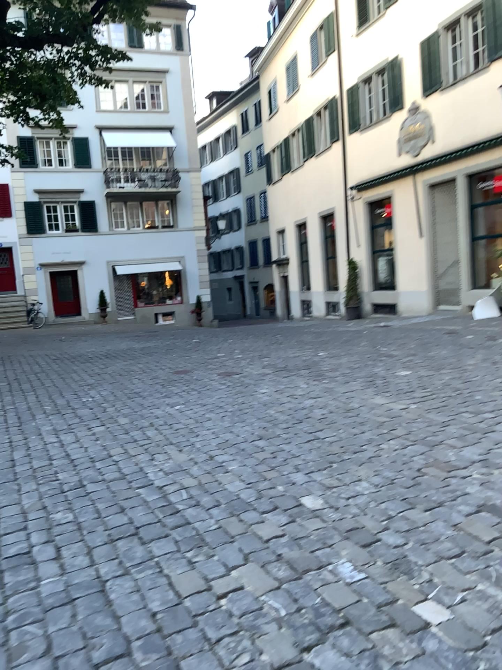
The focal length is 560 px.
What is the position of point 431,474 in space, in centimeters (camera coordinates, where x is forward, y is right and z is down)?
(334, 109, 87)

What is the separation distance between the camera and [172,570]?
8.00ft

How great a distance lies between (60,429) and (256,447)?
1.79 m

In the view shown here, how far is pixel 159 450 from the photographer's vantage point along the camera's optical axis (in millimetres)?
4082

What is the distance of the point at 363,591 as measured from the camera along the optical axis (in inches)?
86.3

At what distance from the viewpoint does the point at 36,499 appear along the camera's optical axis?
10.8 ft

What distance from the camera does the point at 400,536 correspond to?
2.61 metres

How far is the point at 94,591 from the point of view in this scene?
7.61 ft

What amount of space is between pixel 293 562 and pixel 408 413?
251cm

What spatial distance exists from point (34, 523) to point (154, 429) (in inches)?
66.2

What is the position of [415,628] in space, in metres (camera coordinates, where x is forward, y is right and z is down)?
(1.96, 0.58, 1.06)

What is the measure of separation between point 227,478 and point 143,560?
3.25 feet

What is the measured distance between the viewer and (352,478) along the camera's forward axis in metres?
3.34

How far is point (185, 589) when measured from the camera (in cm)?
229

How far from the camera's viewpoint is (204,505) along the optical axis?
3088 millimetres

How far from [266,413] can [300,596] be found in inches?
110

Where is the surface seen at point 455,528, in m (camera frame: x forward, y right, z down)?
(2.64, 0.97, 0.95)
